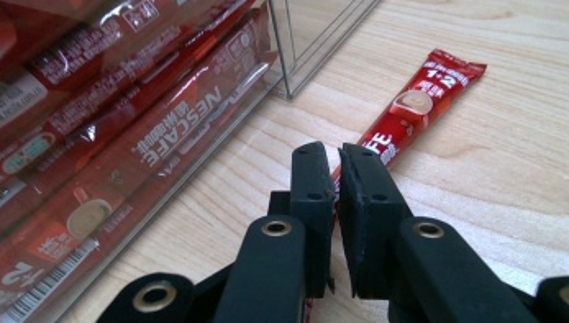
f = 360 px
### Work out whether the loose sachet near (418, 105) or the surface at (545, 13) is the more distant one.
surface at (545, 13)

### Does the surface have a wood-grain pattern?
Yes, it does.

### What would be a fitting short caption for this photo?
Black gripper at a red coffee stick

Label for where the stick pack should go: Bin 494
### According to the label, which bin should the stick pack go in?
Bin 494

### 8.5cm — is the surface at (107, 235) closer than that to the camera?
no

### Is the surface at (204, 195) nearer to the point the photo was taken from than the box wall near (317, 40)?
yes

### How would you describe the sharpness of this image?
It is somewhat soft and grainy, though large lettering is still readable.

